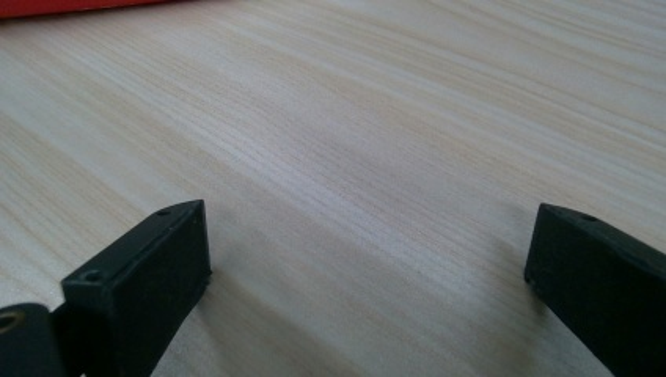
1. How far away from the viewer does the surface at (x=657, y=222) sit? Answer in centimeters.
10.4 cm.
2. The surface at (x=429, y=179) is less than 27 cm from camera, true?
Yes.
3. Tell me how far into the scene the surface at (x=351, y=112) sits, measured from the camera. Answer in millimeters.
124 mm.
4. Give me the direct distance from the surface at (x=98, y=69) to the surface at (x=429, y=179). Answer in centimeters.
13.5 cm.
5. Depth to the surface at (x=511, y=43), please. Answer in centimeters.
14.2 cm.
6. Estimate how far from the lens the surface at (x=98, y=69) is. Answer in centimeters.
13.5 cm.
